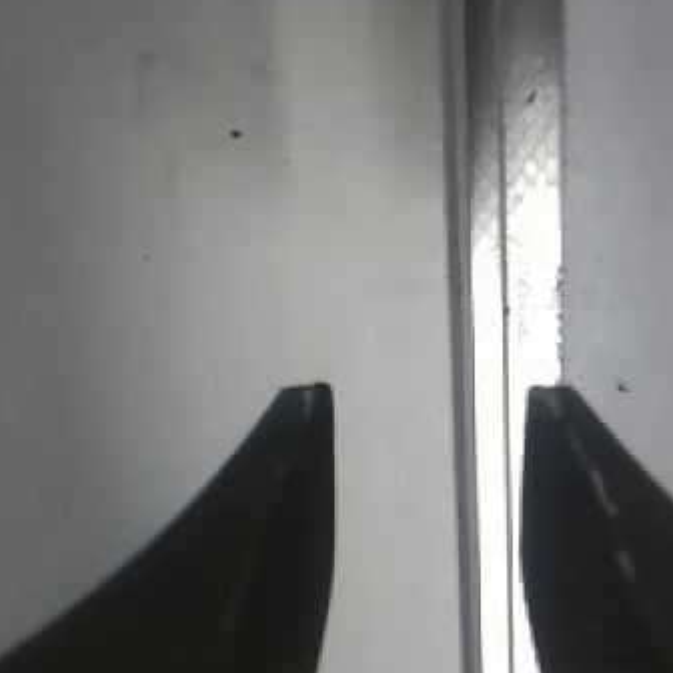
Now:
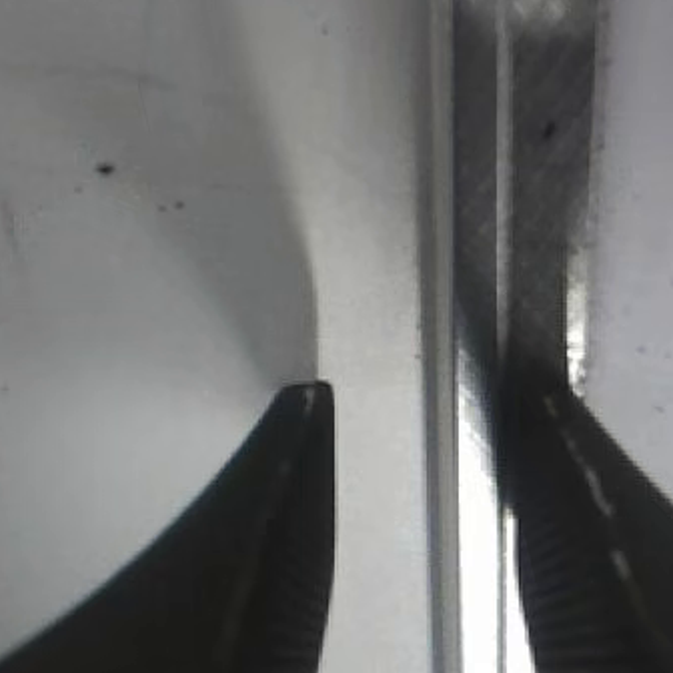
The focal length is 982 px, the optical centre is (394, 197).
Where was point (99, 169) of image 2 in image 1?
[232, 134]
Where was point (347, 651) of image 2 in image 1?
[387, 516]
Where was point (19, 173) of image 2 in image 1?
[181, 135]
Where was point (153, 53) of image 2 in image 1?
[271, 56]
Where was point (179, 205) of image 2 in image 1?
[282, 159]
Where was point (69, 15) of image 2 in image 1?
[221, 30]
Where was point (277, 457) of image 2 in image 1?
on the gripper
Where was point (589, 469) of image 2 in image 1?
on the gripper
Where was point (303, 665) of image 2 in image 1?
on the gripper
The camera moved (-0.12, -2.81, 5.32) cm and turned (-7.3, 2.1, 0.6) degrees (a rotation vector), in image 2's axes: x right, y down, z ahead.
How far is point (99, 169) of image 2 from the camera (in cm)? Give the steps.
In image 1: (232, 134)
Lens distortion: small
With the camera's turn undone = (232, 134) rotated by (7.3, -2.1, -0.6) degrees = (190, 8)
Parallax in y = 8 - 169 = -161 px
Pixels from centre = 8 - 197 = -189 px
Depth = (focal length · move down - pixels from centre · move ahead) / parallax = (982 · (-2.81) - (-189) · 5.32) / (-161) = (-2759.42 - (-1005.48)) / (-161) = -1753.94 / (-161) = 10.9 cm
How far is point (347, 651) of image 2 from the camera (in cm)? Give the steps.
In image 1: (387, 516)
Lens distortion: small
With the camera's turn undone = (387, 516) rotated by (7.3, -2.1, -0.6) degrees = (354, 383)
Parallax in y = 383 - 651 = -268 px
Pixels from centre = 383 - 197 = 186 px
Depth = (focal length · move down - pixels from centre · move ahead) / parallax = (982 · (-2.81) - 186 · 5.32) / (-268) = (-2759.42 - 989.52) / (-268) = -3748.94 / (-268) = 14.0 cm
